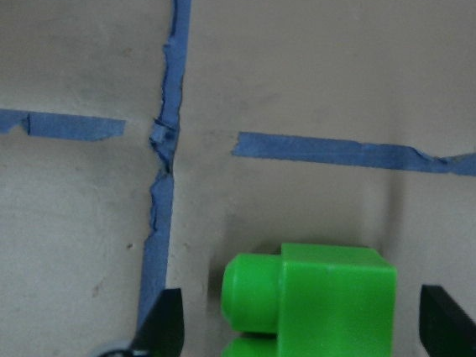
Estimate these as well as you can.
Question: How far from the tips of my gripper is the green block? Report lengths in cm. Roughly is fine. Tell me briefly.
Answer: The distance separating the green block from the fingertips is 4cm.

